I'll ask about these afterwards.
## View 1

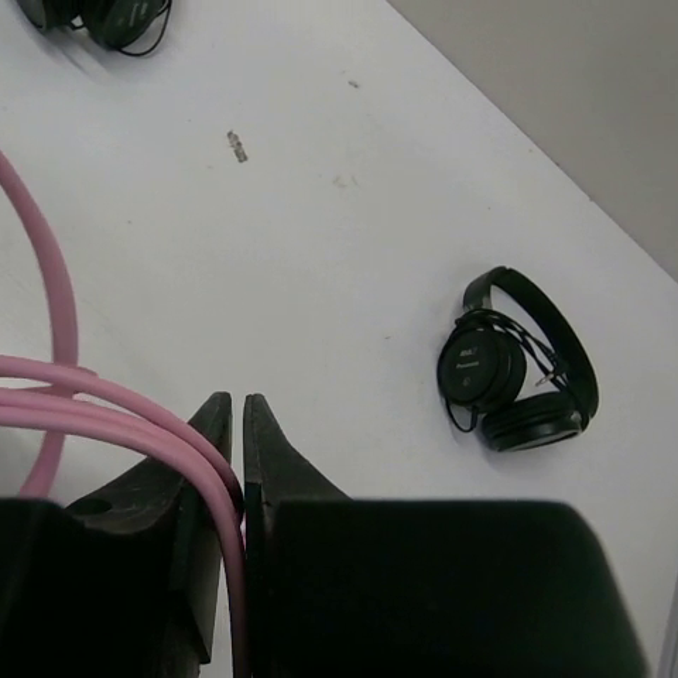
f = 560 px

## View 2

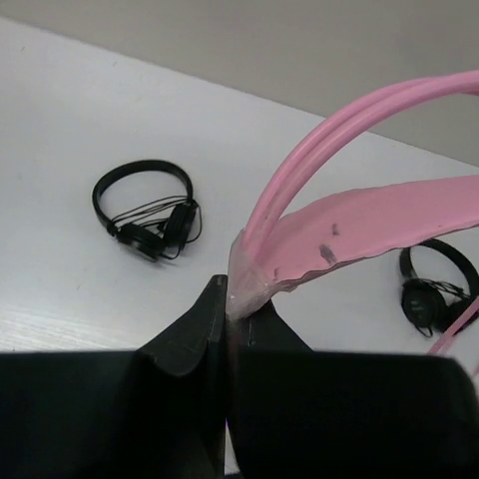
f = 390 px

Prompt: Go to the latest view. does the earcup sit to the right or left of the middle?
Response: left

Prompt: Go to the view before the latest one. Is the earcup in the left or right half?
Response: right

